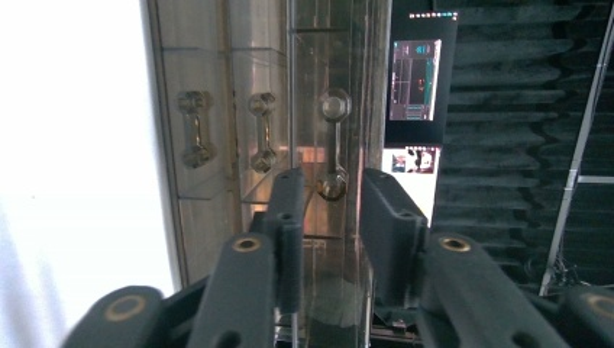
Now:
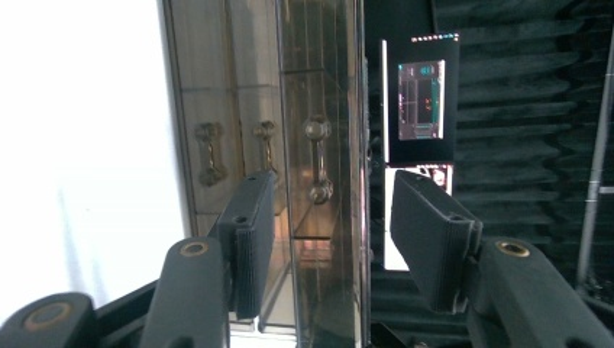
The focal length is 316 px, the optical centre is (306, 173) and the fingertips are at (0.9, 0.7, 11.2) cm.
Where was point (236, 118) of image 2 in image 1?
[229, 87]
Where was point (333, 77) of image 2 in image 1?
[354, 43]
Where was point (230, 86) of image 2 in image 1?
[223, 47]
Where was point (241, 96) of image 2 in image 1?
[235, 60]
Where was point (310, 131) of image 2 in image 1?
[327, 108]
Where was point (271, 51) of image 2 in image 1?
[271, 9]
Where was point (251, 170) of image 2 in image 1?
[244, 150]
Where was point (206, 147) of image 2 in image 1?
[192, 120]
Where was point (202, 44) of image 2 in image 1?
out of view
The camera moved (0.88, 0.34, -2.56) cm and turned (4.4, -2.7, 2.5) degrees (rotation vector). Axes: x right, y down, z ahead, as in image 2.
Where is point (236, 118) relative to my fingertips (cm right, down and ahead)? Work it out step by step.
Same point in image 1: (229, 87)
Lens distortion: small
With the camera's turn undone = (229, 87) rotated by (-4.4, 2.7, -2.5) degrees = (243, 116)
Parallax in x = 243 − 236 = 7 px, too small to triangulate
Estimated depth ≈ 17.0 cm
Right of the camera = (x − centre x) × depth / focal length = (236 − 306) × 17.0 / 316 = -3.8 cm
Down from the camera = (y − centre y) × depth / focal length = (118 − 173) × 17.0 / 316 = -3.0 cm
From the fingertips = (right, down, depth) − fingertips = (-3.8, -3.0, 17.0) − (0.9, 0.7, 11.2) = (-4.7, -3.7, 5.8) cm
Is that point where the fingertips would close? no
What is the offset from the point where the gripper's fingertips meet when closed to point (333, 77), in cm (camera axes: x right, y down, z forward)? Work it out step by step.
Same point in image 1: (354, 43)
Lens distortion: small
With the camera's turn undone = (354, 43) rotated by (-4.4, 2.7, -2.5) degrees = (363, 67)
Parallax in x = 363 − 333 = 30 px
Pixels from centre = 363 − 306 = 57 px
Depth = (focal length × move right − pixels from centre × move ahead) / parallax = (316 × 0.88 − 57 × (-2.56)) / 30 = (278.08 − (-145.92)) / 30 = 424 / 30 = 14.1 cm
Right of the camera = (x − centre x) × depth / focal length = (333 − 306) × 14.1 / 316 = 1.2 cm
Down from the camera = (y − centre y) × depth / focal length = (77 − 173) × 14.1 / 316 = -4.3 cm
From the fingertips = (right, down, depth) − fingertips = (1.2, -4.3, 14.1) − (0.9, 0.7, 11.2) = (0.3, -5.0, 2.9) cm
Is that point where the fingertips would close? no
